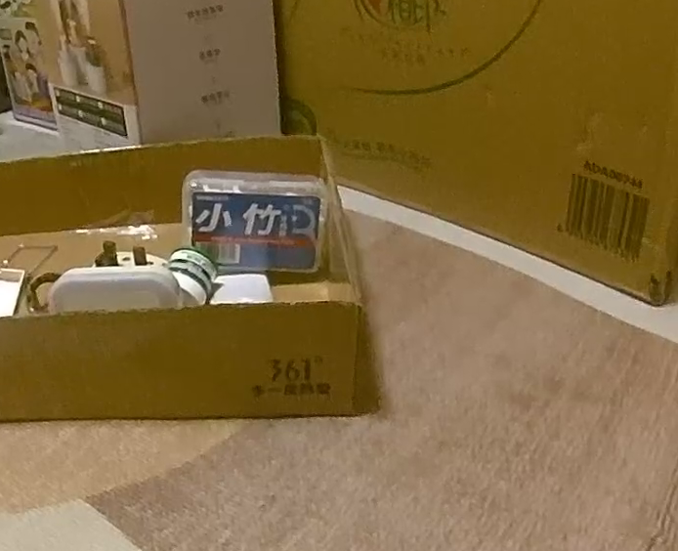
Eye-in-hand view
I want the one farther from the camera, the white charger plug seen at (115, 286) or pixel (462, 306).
pixel (462, 306)
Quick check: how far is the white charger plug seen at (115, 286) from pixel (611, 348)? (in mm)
276
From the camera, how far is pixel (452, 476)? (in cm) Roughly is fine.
32
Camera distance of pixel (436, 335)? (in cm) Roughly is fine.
41
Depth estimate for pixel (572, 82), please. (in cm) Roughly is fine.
42
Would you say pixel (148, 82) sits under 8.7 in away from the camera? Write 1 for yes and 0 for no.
0
